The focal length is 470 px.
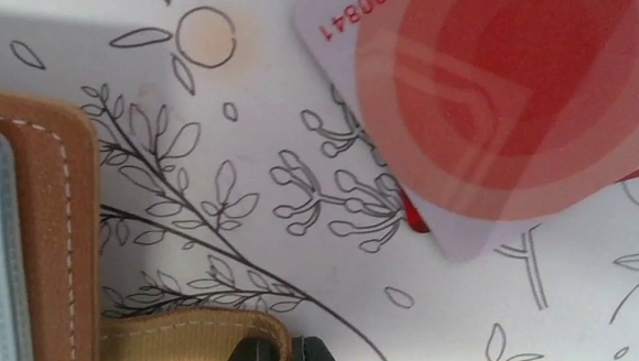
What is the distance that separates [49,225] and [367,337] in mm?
62

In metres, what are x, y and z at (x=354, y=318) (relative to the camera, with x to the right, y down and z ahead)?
(0.007, 0.027, 0.093)

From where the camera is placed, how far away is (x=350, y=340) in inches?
3.74

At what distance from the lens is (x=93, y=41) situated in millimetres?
69

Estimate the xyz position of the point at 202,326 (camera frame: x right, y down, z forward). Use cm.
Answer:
(-2.3, 2.8, 9.0)

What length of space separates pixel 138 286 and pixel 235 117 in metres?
0.038

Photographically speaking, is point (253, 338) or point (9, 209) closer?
point (9, 209)

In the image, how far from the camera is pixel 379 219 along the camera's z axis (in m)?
0.085

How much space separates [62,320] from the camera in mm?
73

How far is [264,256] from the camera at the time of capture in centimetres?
8.6

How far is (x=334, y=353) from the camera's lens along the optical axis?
0.096 m

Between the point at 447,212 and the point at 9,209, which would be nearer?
the point at 9,209

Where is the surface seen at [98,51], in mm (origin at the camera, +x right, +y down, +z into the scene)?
(-34, -20, 70)

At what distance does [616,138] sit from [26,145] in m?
0.091

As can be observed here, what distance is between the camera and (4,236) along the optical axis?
2.48 inches

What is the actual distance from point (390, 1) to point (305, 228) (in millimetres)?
39

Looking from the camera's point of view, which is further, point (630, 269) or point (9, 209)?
point (630, 269)

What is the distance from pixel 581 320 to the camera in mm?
97

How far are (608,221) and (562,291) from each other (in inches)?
0.62

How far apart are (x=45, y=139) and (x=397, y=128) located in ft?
0.172

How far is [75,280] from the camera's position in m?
0.071
